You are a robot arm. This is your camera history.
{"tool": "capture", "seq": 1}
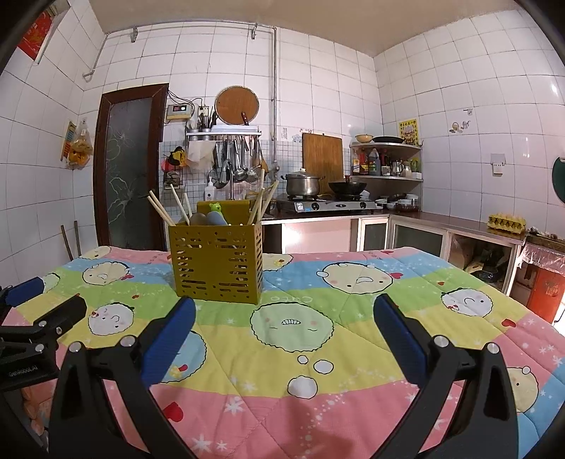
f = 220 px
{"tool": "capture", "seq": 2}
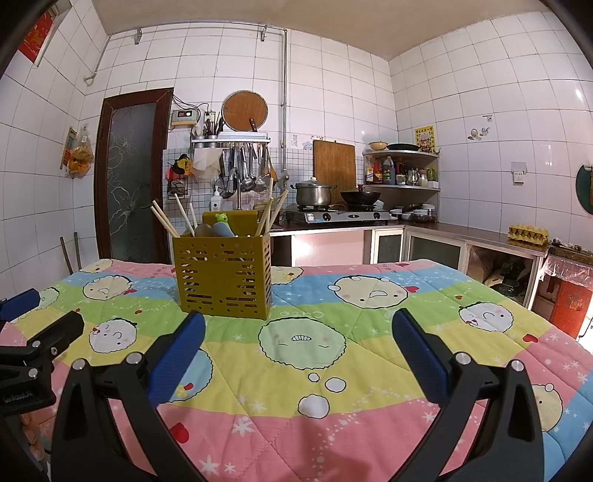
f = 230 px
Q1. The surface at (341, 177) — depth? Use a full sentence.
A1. As far as I can tell, the surface at (341, 177) is 1.95 meters from the camera.

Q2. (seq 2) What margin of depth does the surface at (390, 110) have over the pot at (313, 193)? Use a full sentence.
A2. Along the optical axis, the surface at (390, 110) is offset behind the pot at (313, 193) by 0.61 meters.

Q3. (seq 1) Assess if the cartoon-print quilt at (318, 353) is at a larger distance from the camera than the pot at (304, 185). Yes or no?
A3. no

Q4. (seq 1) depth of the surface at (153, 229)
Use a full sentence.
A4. The surface at (153, 229) lies at roughly 1.53 meters from the camera.

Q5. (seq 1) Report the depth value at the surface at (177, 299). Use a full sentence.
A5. The surface at (177, 299) lies at roughly 0.34 meters from the camera.

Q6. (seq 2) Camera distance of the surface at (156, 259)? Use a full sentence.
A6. In camera coordinates, the surface at (156, 259) has a depth of 1.52 meters.

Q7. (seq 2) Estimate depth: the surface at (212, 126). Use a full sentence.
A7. The camera's distance to the surface at (212, 126) comes out to 1.44 meters.

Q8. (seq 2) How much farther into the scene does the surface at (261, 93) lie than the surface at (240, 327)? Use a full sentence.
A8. Relative to the surface at (240, 327), the surface at (261, 93) is further back by 1.27 meters.

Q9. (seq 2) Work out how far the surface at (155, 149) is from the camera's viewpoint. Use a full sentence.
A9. In camera coordinates, the surface at (155, 149) has a depth of 1.36 meters.

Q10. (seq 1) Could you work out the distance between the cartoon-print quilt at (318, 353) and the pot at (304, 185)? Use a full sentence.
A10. A string stretched from the cartoon-print quilt at (318, 353) to the pot at (304, 185) would measure 1.34 meters.

